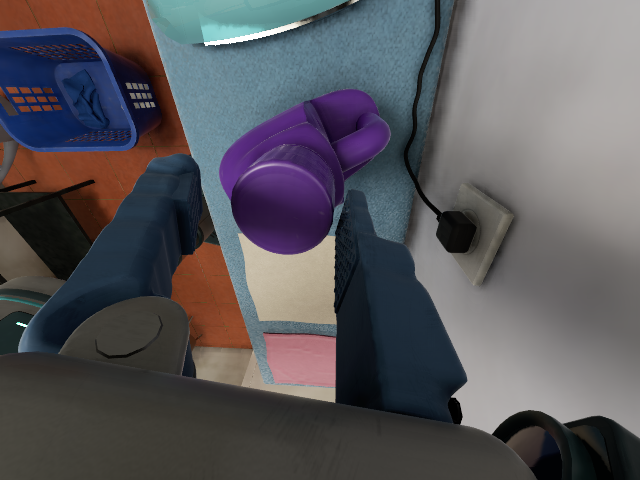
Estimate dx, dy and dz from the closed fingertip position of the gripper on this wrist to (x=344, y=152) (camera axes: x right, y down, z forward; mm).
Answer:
(5, -46, 23)

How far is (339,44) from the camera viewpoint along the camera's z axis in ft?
0.99

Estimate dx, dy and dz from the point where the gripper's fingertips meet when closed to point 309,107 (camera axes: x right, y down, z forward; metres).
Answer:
(-0.022, -0.096, 0.052)

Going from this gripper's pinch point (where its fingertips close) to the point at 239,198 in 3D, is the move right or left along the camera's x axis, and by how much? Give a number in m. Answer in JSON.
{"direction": "left", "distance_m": 0.055}

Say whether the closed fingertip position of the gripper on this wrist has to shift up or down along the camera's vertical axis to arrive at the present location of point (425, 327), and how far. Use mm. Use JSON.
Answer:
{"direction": "down", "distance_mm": 39}

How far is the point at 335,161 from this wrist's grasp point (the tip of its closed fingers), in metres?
0.04

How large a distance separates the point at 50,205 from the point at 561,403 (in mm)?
1913

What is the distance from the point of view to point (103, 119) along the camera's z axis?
1.13 m

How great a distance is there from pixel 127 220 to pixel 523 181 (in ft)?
0.84

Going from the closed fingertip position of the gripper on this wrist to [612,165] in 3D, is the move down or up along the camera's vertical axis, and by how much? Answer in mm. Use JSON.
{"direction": "up", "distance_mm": 23}

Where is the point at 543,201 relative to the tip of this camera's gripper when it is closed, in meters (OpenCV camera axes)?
(0.152, -0.010, 0.025)

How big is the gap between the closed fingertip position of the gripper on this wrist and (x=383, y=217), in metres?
0.31

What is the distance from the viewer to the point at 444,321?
0.32 meters

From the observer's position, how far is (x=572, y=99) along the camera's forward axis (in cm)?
14.8

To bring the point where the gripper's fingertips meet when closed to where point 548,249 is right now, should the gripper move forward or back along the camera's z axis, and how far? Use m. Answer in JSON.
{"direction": "forward", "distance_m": 0.020}

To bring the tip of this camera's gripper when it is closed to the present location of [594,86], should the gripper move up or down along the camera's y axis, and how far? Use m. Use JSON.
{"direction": "up", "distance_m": 0.073}

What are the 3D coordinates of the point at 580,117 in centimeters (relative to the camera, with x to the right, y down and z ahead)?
(16.3, -7.7, 14.3)

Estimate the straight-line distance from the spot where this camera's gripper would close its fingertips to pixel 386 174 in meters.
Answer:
0.28

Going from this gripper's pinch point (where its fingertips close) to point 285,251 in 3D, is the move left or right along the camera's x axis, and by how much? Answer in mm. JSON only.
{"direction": "left", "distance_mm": 34}

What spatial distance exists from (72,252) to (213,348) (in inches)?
53.40
